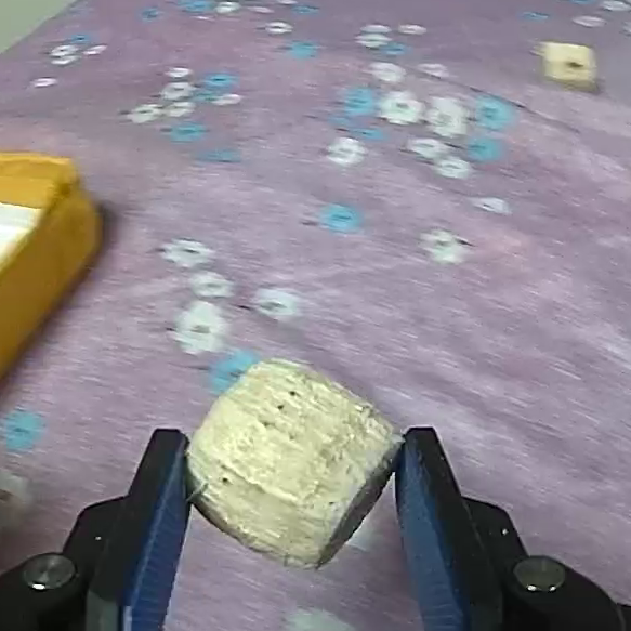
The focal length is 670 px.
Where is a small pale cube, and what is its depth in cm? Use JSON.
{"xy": [287, 458], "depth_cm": 10.1}
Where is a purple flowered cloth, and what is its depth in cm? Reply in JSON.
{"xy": [347, 209], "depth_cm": 29.7}
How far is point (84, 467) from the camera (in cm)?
21.3
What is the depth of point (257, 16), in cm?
50.7
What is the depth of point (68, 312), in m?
0.276
